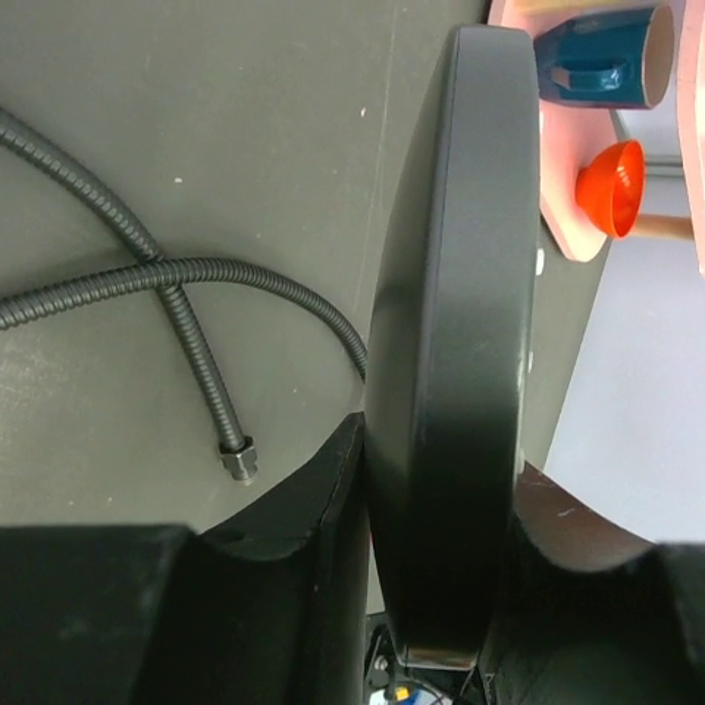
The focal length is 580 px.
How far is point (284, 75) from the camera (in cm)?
35.7
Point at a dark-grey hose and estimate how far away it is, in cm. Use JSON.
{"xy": [35, 154], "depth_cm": 25.0}
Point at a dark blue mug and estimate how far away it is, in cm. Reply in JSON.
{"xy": [599, 59], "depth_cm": 47.9}
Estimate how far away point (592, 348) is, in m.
0.933
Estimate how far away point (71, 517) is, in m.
0.309
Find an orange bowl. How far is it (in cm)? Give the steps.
Position in the image: (610, 184)
Edges: (610, 147), (610, 235)
Size in the image = 235 - 147 = 88 px
Actual size ≈ 9.8 cm
Distance = focal length · actual size / size in the image = 580 · 9.8 / 88 = 64.6 cm
